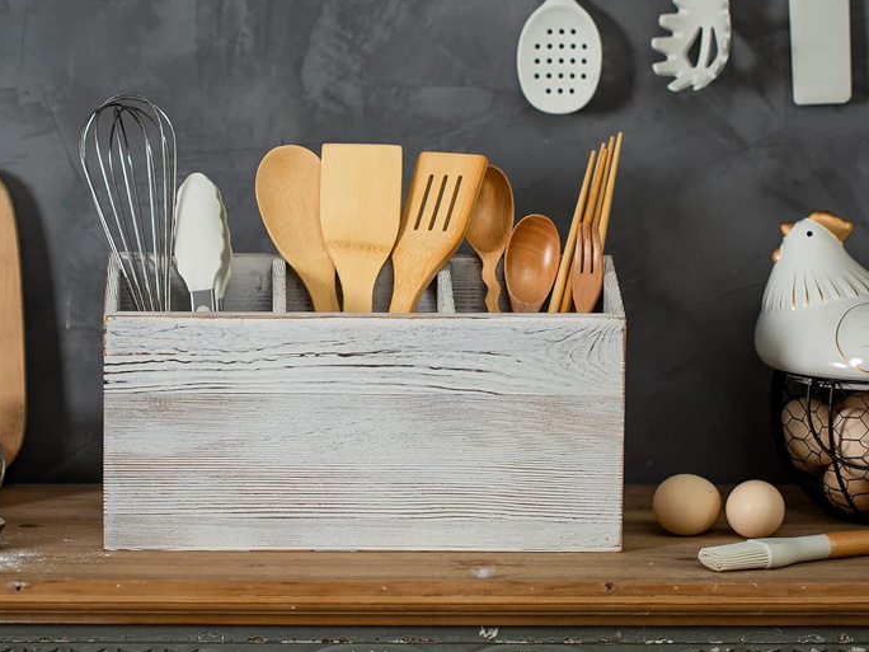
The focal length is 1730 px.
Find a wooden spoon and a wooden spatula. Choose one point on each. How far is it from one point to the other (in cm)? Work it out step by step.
Wooden spoon: pixel (297, 219), depth ~ 123.9 cm
Wooden spatula: pixel (360, 214), depth ~ 121.0 cm
Offset in the image plane ~ 4.5 cm
Depth offset = 123.9 - 121.0 = 2.9 cm
Straight-line distance = sqrt(offset in the image plane**2 + depth offset**2) = sqrt(4.5**2 + 2.9**2) = 5.4 cm
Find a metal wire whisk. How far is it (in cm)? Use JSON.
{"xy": [135, 191], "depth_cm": 138.0}
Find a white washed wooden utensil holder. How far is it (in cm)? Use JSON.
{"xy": [362, 422], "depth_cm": 114.4}
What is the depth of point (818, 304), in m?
1.23
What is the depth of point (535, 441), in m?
1.15
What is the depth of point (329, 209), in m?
1.21
